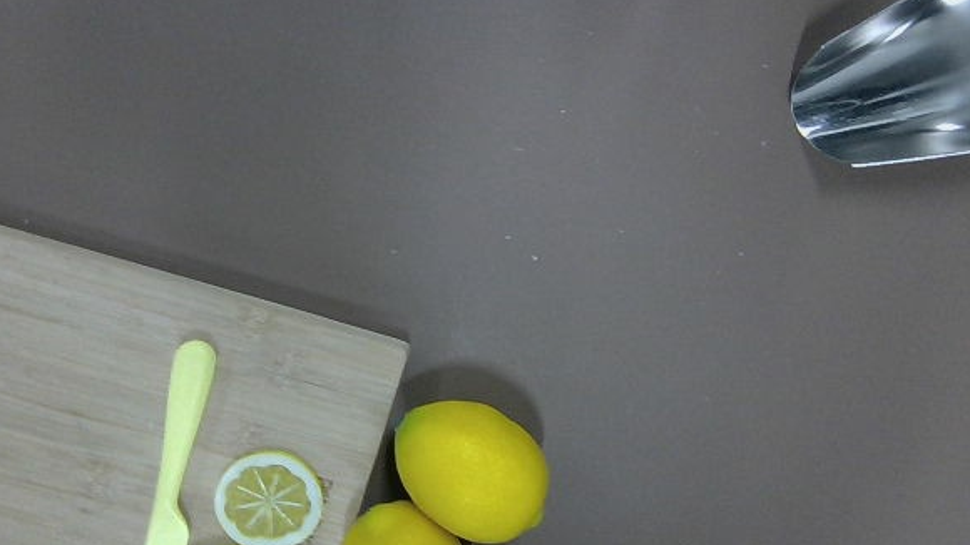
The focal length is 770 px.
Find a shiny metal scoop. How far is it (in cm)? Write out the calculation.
Pixel: (905, 87)
Edges: (892, 5), (911, 160)
Apparent size = √((911 − 892)² + (160 − 5)²) = 156 px
Physical size ≈ 8.4 cm
Depth = focal length × physical size / apparent size = 770 × 8.4 / 156 = 41.5 cm
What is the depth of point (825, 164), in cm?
43.9
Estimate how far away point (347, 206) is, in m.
0.429
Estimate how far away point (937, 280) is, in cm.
45.1
